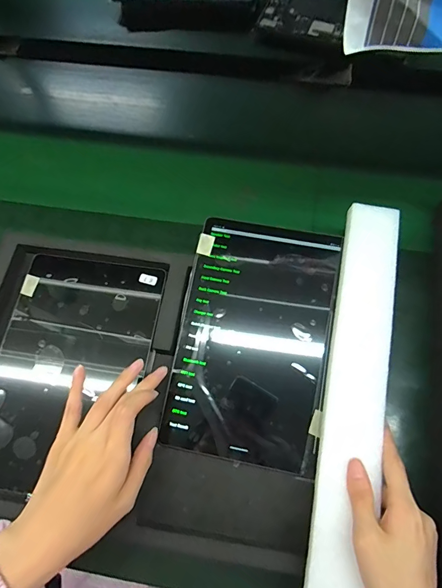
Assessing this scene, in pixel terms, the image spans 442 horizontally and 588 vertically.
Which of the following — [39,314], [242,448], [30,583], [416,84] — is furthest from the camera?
[39,314]

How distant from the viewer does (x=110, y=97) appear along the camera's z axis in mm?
604

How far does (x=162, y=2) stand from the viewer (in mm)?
667

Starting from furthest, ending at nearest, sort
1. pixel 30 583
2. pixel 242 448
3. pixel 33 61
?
pixel 33 61 → pixel 242 448 → pixel 30 583

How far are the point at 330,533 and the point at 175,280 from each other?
0.28 m

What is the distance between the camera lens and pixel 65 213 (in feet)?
1.64

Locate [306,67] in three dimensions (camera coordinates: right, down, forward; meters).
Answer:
(0.141, -0.374, 0.620)

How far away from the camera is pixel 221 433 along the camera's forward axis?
1.261 feet

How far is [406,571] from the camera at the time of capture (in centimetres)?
27.7

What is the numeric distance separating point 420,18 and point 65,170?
0.48m

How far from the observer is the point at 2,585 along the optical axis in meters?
0.26

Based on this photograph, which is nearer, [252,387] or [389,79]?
[252,387]

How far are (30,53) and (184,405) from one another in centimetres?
66.9

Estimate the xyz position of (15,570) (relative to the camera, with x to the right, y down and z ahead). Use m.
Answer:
(-0.145, 0.196, 0.267)

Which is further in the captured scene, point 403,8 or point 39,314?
point 39,314

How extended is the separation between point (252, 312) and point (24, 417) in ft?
0.86

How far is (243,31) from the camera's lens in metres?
0.66

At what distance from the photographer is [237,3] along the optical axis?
2.148ft

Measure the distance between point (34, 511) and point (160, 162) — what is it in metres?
0.46

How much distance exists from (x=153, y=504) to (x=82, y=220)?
349mm

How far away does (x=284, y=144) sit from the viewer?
641 millimetres

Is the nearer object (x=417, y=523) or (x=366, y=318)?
(x=417, y=523)

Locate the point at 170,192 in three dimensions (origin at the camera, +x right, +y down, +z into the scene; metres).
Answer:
(-0.073, -0.149, 0.550)
